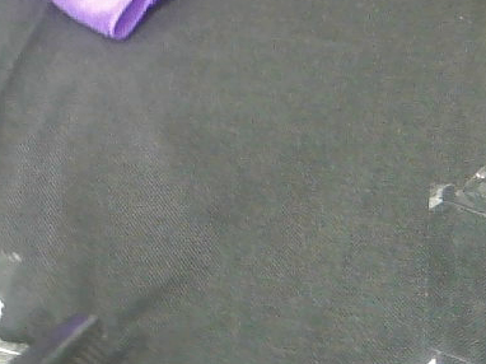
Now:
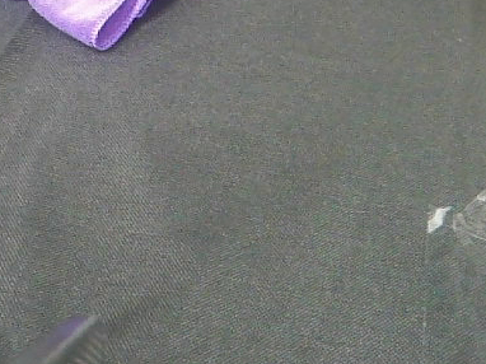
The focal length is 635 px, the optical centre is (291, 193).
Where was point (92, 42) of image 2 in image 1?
[110, 32]
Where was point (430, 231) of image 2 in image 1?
[432, 207]
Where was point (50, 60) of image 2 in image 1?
[71, 50]
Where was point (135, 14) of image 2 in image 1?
[149, 3]
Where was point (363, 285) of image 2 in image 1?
[370, 260]
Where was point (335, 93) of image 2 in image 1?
[341, 75]
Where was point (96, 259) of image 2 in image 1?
[125, 240]
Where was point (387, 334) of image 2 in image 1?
[392, 304]
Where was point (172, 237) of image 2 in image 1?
[194, 218]
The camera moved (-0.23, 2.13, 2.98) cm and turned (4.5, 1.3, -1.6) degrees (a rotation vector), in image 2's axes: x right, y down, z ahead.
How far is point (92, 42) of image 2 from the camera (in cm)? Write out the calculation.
Match in image 1: (110, 32)
Lens distortion: small
Corrected for the turn = (110, 32) rotated by (-4.5, -1.3, 1.6) degrees = (101, 78)
Shift in y = 78 − 42 = 36 px
Pixels from centre = 78 − 193 = -115 px
Depth = (focal length × move down − pixels from centre × move ahead) ÷ shift = (635 × 2.13 − (-115) × 2.98) ÷ 36 = (1352.55 − (-342.7)) ÷ 36 = 1695.25 ÷ 36 = 47.1 cm
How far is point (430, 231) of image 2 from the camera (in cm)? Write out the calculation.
Match in image 1: (432, 207)
Lens distortion: small
Corrected for the turn = (432, 207) rotated by (-4.5, -1.3, 1.6) degrees = (416, 261)
Shift in y = 261 − 231 = 30 px
Pixels from centre = 261 − 193 = 68 px
Depth = (focal length × move down − pixels from centre × move ahead) ÷ shift = (635 × 2.13 − 68 × 2.98) ÷ 30 = (1352.55 − 202.64) ÷ 30 = 1149.91 ÷ 30 = 38.3 cm
